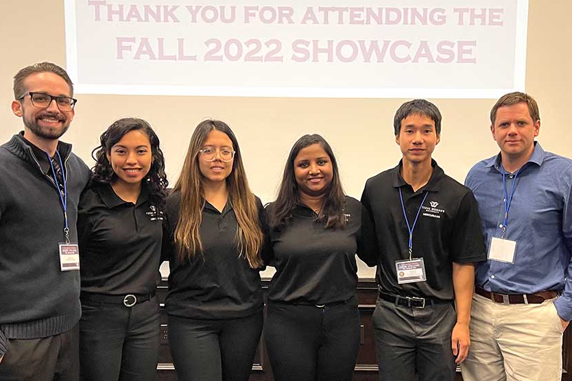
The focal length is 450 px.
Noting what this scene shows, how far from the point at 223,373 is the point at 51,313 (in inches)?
28.1

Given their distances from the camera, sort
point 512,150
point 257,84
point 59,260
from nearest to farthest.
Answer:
point 59,260 < point 512,150 < point 257,84

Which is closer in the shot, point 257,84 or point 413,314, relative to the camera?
point 413,314

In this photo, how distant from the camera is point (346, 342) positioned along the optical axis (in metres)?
1.86

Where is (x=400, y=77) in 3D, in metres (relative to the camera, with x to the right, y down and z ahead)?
(0.70, -0.69, 2.75)

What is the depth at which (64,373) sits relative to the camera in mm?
1630

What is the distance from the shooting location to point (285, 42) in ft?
8.99

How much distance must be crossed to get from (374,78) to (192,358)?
1.90m

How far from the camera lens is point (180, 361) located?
1.81m

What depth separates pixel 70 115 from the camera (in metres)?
1.62

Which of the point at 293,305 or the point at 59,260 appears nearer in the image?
the point at 59,260

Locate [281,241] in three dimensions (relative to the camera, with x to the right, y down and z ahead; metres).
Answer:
(-0.02, 0.21, 1.86)

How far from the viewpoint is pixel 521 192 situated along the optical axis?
187 cm

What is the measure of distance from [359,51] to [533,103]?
115 centimetres

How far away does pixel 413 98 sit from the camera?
2773 millimetres

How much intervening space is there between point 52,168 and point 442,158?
2219 millimetres

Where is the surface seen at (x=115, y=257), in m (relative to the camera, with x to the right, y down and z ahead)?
(-0.65, 0.26, 1.73)

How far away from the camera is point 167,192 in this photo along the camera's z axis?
1.92 metres

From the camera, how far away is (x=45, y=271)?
154cm

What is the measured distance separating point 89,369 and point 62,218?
596 millimetres

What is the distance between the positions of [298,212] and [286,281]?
11.6 inches

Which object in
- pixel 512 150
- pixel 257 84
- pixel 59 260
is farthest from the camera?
pixel 257 84
